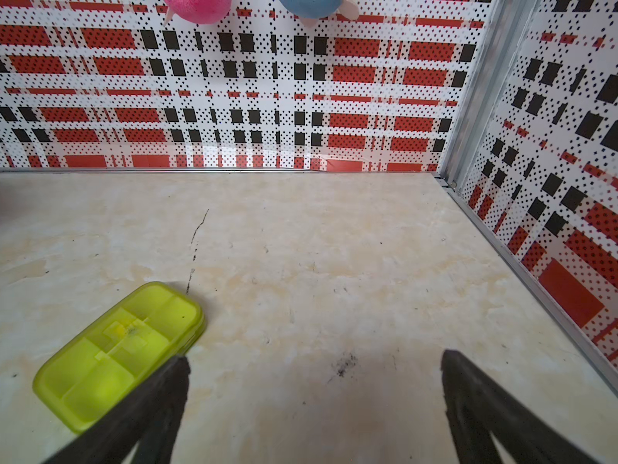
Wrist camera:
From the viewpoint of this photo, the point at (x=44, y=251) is 29.1 centimeters away.
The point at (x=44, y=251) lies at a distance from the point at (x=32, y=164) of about 30.9 centimeters.
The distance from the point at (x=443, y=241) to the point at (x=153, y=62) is 48.8 centimeters.
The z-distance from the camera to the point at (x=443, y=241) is 32.3 centimeters.
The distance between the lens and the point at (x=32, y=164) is 47.3 centimeters.
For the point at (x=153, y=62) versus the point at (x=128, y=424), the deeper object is the point at (x=153, y=62).
